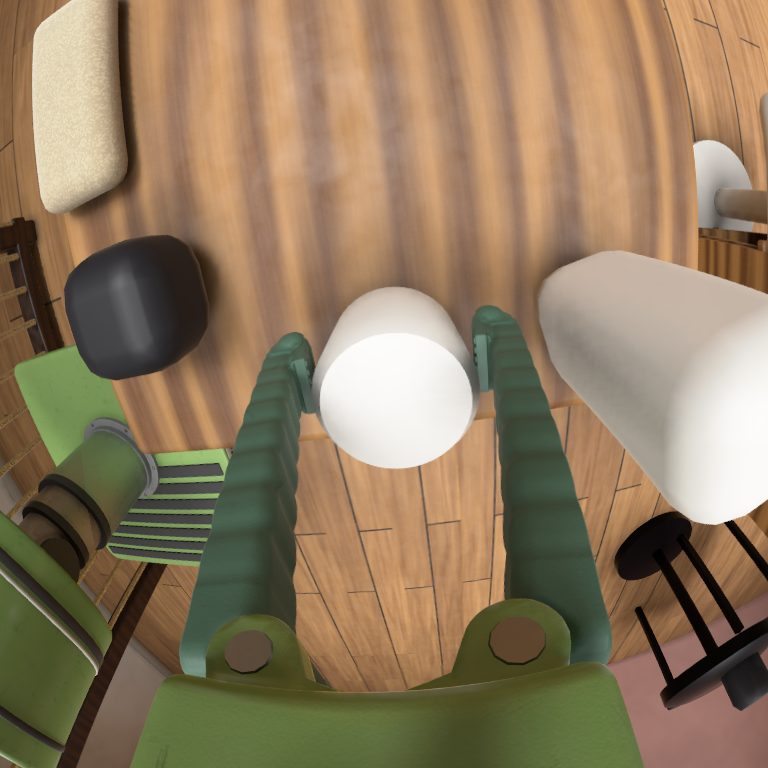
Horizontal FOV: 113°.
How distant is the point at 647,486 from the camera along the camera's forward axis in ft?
4.358

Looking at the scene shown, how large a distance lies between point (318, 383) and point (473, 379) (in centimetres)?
7.7

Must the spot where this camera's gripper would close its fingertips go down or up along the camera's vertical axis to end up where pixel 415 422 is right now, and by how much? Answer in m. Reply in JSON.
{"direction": "down", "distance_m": 0.039}

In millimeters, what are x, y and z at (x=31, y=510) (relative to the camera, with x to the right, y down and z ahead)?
(-558, 200, 413)

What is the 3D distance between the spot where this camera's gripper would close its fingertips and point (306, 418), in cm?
11.4

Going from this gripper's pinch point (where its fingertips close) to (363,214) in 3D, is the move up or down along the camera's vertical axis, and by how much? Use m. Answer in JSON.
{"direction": "up", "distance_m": 0.095}

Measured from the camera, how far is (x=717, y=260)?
1.875 ft

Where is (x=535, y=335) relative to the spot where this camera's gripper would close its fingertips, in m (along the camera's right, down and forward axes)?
(0.110, -0.017, 0.045)

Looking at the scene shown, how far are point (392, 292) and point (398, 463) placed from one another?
0.102m

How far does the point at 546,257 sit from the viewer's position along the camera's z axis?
0.832ft

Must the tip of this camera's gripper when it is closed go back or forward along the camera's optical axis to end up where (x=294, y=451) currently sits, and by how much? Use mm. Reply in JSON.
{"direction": "back", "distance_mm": 77}

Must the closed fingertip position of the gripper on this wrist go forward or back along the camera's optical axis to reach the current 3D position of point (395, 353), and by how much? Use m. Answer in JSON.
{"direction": "back", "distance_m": 0.053}

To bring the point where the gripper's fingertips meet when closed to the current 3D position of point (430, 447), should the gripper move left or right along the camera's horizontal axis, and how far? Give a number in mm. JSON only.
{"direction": "right", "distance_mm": 19}

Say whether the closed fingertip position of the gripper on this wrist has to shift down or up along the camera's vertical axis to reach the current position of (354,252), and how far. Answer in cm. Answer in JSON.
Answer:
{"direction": "up", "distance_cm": 7.1}

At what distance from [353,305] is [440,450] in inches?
4.11

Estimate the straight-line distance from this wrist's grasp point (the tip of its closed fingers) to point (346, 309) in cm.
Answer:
4.6

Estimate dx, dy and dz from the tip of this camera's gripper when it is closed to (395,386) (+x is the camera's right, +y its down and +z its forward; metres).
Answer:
(0.000, 0.021, -0.046)

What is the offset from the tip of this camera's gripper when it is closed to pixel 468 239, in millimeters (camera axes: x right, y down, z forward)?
(53, -80, 18)

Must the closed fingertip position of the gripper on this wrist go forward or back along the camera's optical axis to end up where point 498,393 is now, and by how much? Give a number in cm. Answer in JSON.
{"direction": "back", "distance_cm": 8.9}

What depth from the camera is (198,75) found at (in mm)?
197
